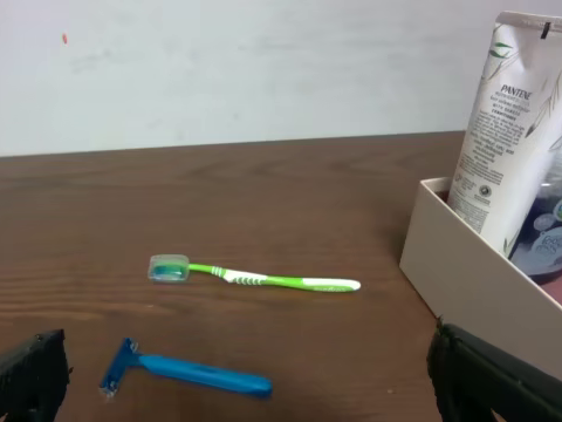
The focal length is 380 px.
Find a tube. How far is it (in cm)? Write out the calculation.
Pixel: (548, 52)
Edge pixels: (476, 98), (561, 141)
Size in pixels = √((561 - 476)² + (141 - 98)²) = 95 px
True size ≈ 5.6 cm
Distance from the camera = focal length · true size / size in pixels = 380 · 5.6 / 95 = 22.4 cm
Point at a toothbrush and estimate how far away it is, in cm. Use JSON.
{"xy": [171, 267], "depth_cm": 34.8}
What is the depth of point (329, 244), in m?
0.387
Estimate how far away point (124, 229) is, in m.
0.419
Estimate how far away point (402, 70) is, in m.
0.558
